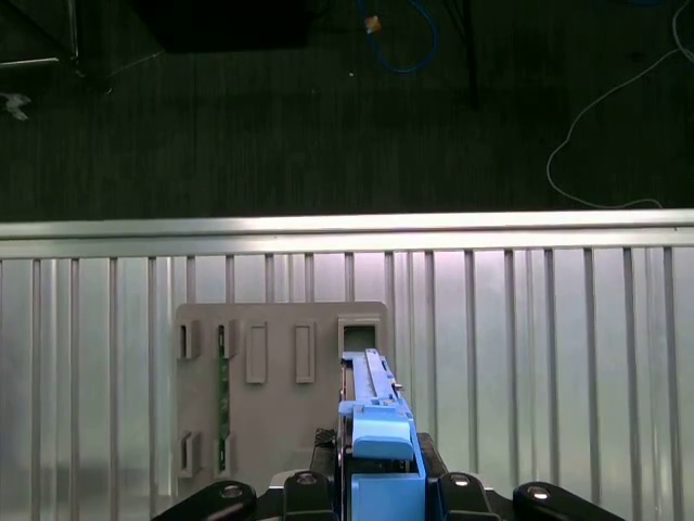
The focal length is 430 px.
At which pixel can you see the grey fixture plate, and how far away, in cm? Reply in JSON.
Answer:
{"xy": [282, 381], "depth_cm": 41.2}

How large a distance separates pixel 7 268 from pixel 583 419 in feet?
1.963

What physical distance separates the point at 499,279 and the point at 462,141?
928 mm

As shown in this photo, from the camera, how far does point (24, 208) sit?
49.49 inches

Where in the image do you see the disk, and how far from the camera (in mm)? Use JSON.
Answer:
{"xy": [374, 429], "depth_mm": 122}

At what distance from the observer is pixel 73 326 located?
428 mm

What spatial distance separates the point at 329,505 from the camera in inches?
3.80

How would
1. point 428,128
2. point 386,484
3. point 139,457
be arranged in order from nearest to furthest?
point 386,484, point 139,457, point 428,128

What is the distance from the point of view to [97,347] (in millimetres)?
427

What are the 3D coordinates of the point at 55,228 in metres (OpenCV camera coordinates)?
(-0.295, -0.038, 0.430)

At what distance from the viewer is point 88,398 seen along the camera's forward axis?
16.75 inches

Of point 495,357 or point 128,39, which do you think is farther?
point 128,39

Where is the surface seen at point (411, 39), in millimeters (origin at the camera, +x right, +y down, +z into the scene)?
(190, -669, 1261)

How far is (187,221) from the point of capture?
16.88 inches

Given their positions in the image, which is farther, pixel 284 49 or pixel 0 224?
pixel 284 49

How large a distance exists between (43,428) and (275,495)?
0.444 m

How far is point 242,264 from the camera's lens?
1.404ft

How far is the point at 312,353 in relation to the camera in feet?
1.335

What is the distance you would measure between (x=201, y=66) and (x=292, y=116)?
0.310 m
